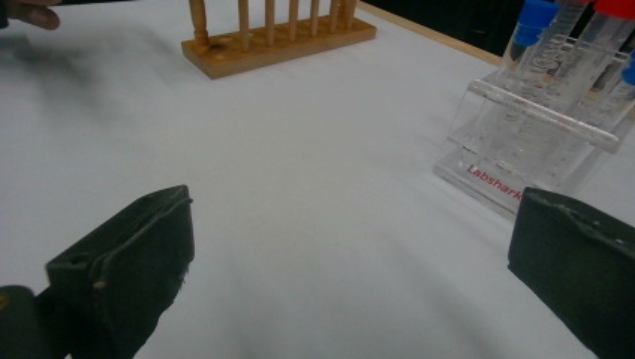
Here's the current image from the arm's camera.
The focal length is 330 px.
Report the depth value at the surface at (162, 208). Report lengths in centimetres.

7.3 centimetres.

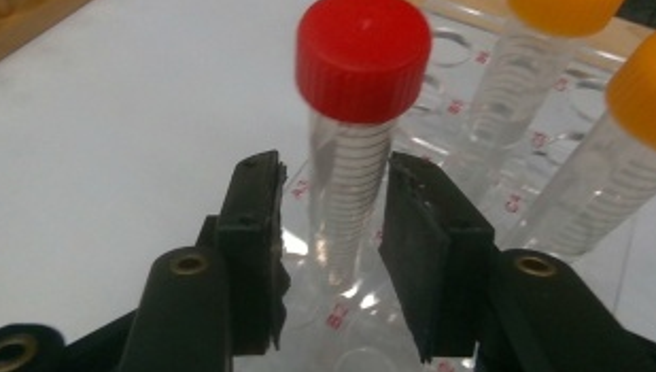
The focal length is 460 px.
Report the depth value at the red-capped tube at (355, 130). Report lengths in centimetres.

7.5 centimetres.

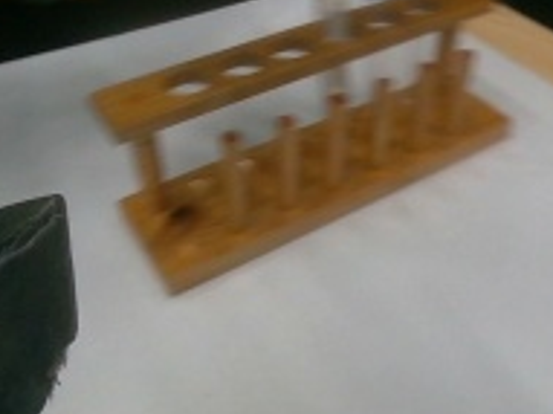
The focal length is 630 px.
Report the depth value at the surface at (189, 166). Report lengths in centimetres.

39.6 centimetres.

